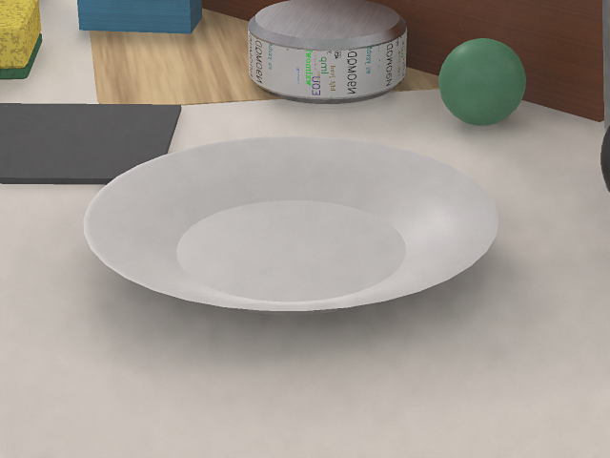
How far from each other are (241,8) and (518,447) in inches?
18.62

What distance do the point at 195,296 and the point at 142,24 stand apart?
372mm

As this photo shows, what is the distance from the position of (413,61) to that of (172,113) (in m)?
0.15

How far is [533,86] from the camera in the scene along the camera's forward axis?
2.308ft

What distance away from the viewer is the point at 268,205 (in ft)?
1.92

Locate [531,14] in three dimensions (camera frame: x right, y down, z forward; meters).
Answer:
(0.115, -0.108, 0.690)

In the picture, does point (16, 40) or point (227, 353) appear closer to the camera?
point (227, 353)

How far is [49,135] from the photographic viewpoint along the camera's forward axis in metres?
0.66

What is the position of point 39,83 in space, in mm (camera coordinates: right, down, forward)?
(-144, -79, 740)

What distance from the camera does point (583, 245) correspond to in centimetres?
55.7

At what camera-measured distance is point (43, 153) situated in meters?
0.64

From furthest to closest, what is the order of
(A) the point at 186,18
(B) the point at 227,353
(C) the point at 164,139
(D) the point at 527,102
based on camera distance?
(A) the point at 186,18 > (D) the point at 527,102 > (C) the point at 164,139 > (B) the point at 227,353

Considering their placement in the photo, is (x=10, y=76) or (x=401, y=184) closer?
(x=401, y=184)

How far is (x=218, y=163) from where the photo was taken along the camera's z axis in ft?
1.96

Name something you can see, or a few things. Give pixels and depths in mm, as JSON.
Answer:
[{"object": "ball", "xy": [482, 81], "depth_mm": 653}, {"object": "can", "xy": [327, 51], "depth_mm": 690}]

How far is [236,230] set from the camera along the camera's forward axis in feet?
1.84

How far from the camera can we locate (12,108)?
0.70 meters

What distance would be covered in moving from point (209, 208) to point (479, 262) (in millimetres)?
118
